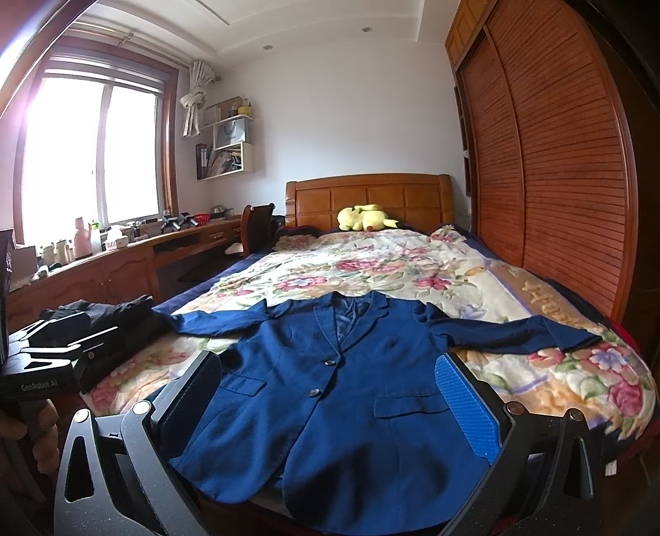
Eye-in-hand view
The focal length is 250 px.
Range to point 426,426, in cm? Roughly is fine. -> About 26 centimetres.
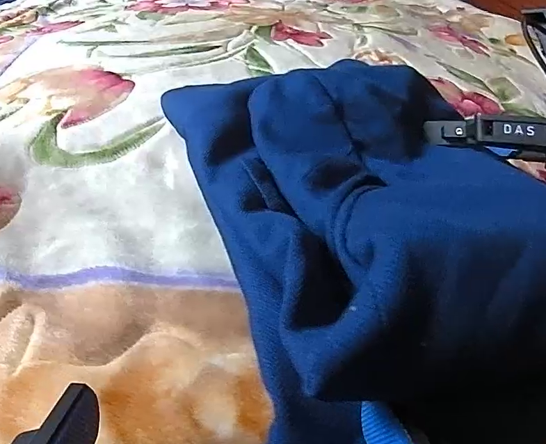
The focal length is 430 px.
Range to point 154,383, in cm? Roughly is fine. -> About 14 centimetres.
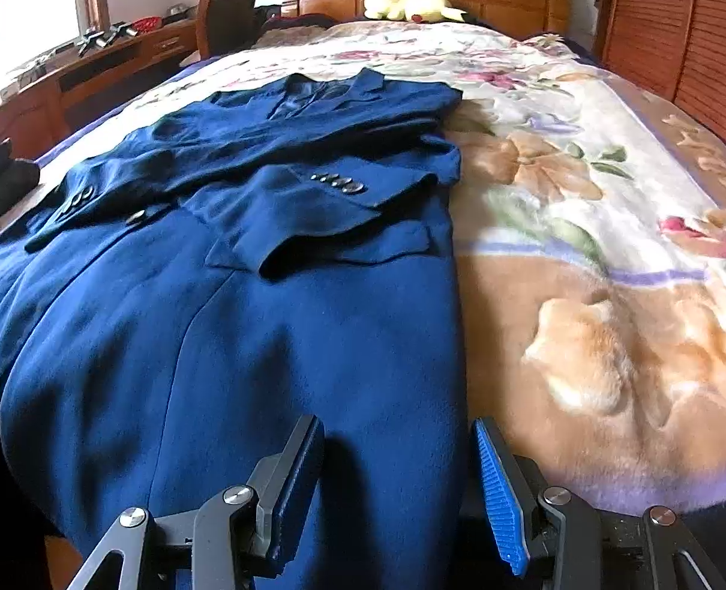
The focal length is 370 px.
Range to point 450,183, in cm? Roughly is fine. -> About 24 centimetres.
